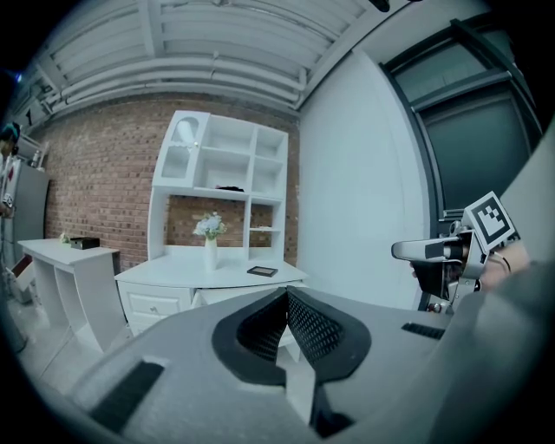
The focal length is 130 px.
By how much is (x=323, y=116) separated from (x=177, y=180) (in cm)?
141.2

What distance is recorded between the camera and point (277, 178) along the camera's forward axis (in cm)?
118.8

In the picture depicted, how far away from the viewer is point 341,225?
0.900 meters

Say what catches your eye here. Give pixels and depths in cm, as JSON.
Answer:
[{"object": "desk", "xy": [209, 273], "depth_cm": 62.6}]

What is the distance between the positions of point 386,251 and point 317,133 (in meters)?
1.232

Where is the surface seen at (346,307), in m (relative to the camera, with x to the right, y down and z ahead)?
(0.043, 0.055, 0.071)

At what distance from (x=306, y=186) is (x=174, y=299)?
1.353 meters

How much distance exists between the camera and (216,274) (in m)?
0.630

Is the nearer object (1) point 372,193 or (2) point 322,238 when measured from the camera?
(1) point 372,193

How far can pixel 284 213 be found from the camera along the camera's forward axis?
1.054m

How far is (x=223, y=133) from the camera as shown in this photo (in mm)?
1030

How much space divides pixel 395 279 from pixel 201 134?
4.997 ft

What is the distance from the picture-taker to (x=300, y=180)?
4.705ft

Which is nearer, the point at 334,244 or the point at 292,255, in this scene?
the point at 334,244

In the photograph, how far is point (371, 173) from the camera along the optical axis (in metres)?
0.684

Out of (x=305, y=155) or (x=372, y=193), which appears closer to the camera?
(x=372, y=193)

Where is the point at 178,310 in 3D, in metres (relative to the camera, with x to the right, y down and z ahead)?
(-0.457, 0.394, 0.433)

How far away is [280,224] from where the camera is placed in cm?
106.5
